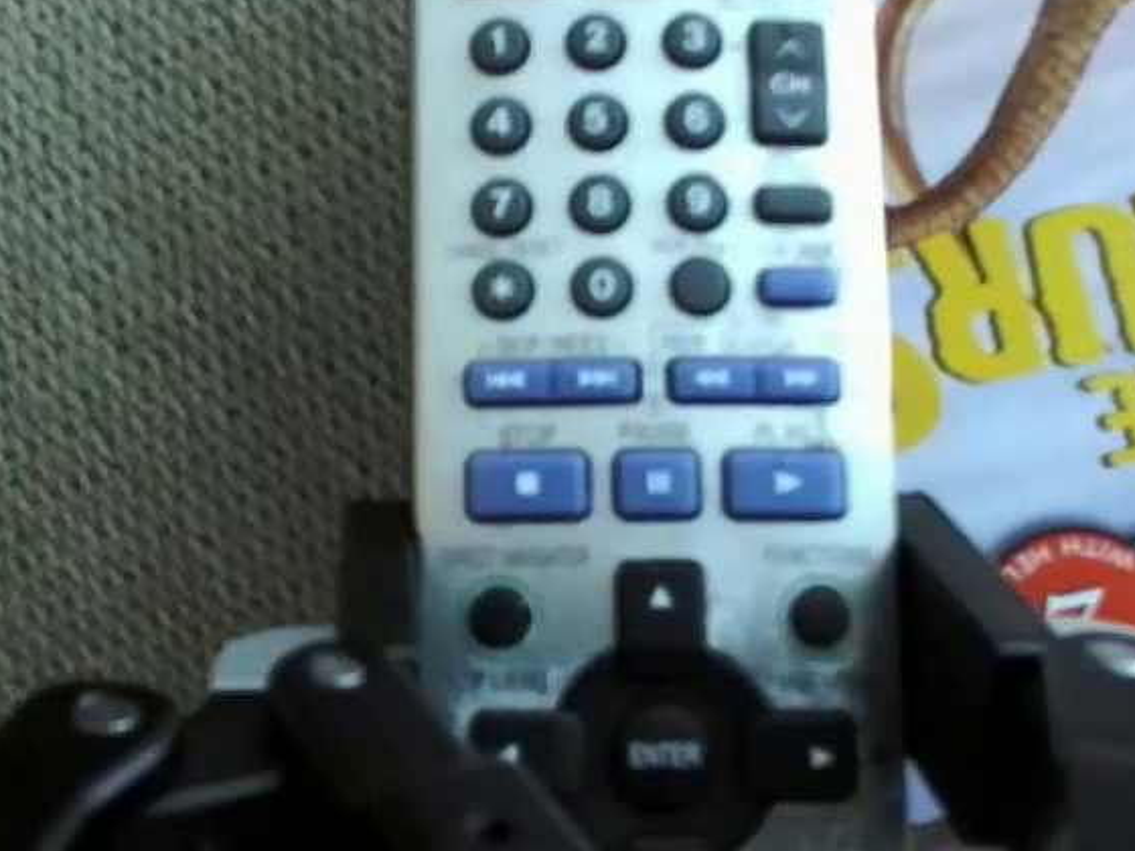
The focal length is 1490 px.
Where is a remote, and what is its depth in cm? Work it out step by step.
Pixel: (651, 252)
Edge pixels: (415, 308), (887, 292)
Size in the image = sqrt((887 - 415)**2 + (308 - 292)**2) = 472 px
True size ~ 5.0 cm
Distance = focal length * true size / size in the image = 1490 * 5.0 / 472 = 15.8 cm
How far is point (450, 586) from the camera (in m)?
0.153
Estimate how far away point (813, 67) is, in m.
0.159
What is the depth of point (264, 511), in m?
0.202
